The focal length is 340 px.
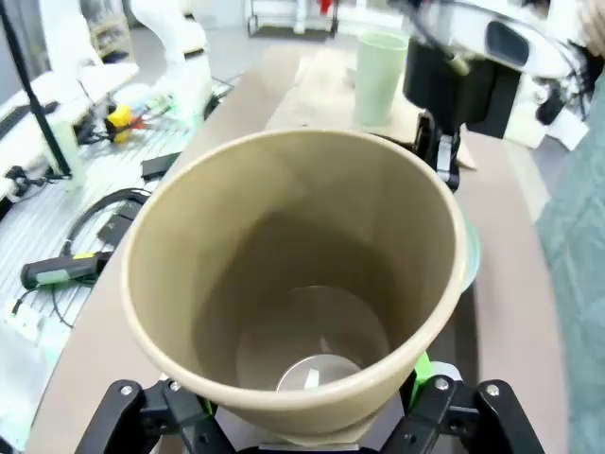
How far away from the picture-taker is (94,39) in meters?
2.29

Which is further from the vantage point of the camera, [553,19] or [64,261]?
[553,19]

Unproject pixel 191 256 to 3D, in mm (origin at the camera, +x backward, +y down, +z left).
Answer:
(-113, 7, 40)

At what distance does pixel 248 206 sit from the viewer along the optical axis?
0.12 meters

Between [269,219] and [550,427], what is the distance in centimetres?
39.3

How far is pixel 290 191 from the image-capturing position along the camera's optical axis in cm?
12.7

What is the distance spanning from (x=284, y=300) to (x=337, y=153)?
0.269 feet

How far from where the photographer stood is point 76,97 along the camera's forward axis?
865 mm

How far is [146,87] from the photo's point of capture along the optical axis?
2.992 feet

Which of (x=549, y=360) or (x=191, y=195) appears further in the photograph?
(x=549, y=360)

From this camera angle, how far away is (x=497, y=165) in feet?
1.85

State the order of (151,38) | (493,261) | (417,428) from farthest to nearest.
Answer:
(151,38)
(493,261)
(417,428)

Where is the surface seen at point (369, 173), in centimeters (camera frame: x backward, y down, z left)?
(-11.2, -2.1, -2.1)

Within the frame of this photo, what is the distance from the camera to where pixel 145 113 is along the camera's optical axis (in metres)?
0.79

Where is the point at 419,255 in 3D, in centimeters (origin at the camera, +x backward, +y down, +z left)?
(-10.9, 0.7, -3.7)

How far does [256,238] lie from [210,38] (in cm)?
412.8

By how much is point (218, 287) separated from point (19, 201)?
2.863 ft

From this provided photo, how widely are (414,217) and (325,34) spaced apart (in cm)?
414.9

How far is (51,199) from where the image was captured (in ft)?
2.16

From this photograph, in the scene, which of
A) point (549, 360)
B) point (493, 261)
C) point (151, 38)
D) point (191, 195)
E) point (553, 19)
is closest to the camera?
point (191, 195)

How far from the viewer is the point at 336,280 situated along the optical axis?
16.2 centimetres

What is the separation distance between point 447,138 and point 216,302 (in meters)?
0.20

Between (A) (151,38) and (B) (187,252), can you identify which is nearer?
(B) (187,252)
